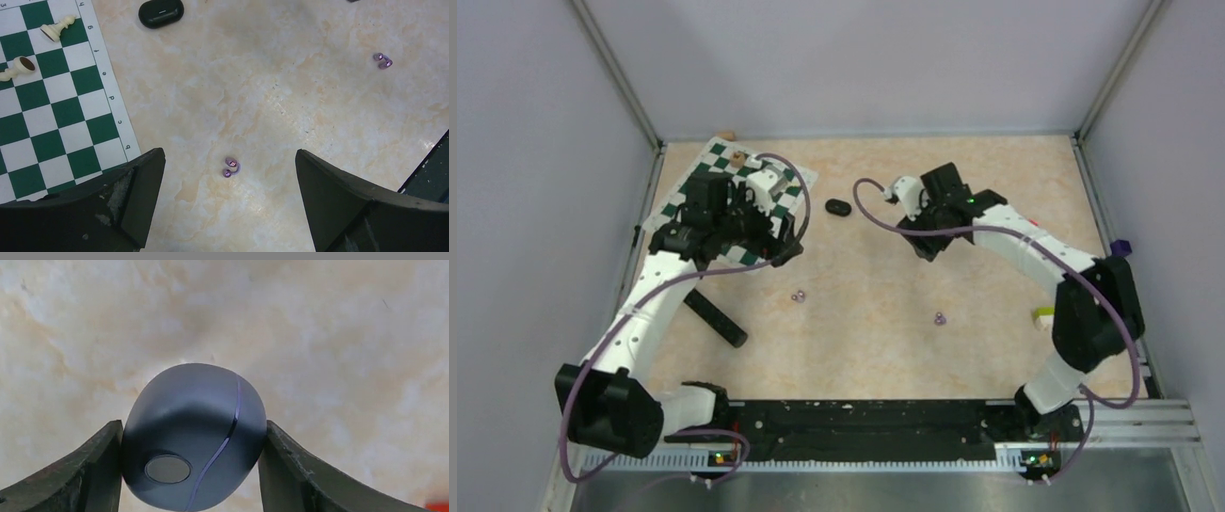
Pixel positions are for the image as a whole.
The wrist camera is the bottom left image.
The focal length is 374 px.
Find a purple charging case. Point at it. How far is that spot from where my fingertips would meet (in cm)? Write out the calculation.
Where the fingertips would meet: at (193, 427), depth ≈ 14.9 cm
Purple charging case: at (201, 412), depth ≈ 11.6 cm
Ahead = object depth − fingertip depth = 11.6 − 14.9 = -3.3 cm
Right of the fingertips ≈ 0.3 cm
Down from the fingertips ≈ -0.9 cm
Total distance = √(ahead² + right² + down²) = √((-3.3)² + 0.3² + (-0.9)²) = 3.4 cm
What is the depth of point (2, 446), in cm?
23.4
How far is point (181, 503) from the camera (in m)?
0.134
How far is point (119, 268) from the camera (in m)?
0.209
